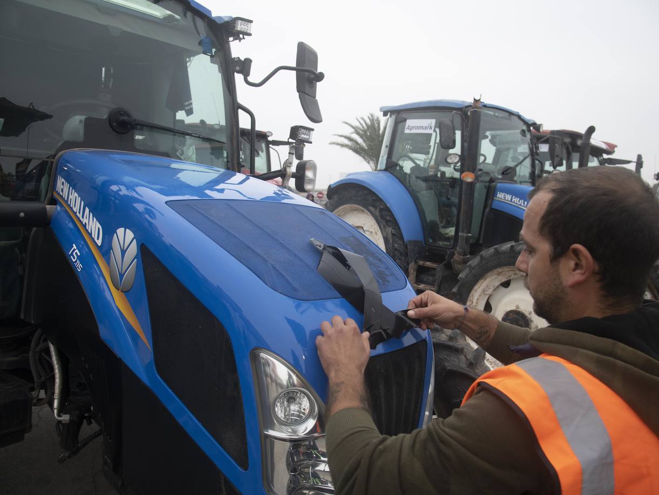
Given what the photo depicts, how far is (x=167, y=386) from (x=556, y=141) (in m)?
5.68

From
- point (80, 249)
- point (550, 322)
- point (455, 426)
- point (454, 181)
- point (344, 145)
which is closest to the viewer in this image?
point (455, 426)

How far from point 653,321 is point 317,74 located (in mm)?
2230

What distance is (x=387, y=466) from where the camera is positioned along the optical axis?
4.21ft

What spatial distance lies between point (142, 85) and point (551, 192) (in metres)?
2.31

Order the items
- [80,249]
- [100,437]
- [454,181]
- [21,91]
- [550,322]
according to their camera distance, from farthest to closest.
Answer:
[454,181] → [100,437] → [21,91] → [80,249] → [550,322]

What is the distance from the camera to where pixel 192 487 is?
163 cm

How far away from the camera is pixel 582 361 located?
121cm

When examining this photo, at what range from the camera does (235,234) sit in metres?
1.86

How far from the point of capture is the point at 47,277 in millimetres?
2222

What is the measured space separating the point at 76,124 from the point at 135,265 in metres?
1.18

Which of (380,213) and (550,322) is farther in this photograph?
(380,213)

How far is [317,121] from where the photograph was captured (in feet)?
9.91

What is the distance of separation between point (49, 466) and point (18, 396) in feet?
3.72

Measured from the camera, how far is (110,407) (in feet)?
6.20

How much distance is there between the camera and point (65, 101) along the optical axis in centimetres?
259

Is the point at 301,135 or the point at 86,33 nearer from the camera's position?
the point at 86,33

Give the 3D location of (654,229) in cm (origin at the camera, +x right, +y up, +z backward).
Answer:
(85, 5, -132)

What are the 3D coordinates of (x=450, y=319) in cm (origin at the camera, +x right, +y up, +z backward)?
(50, -30, -211)

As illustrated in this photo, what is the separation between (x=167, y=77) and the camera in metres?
2.98

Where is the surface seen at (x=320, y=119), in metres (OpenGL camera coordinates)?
(-0.05, 0.77, -3.04)

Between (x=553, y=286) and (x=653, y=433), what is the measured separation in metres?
0.44

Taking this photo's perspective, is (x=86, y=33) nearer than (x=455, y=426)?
No
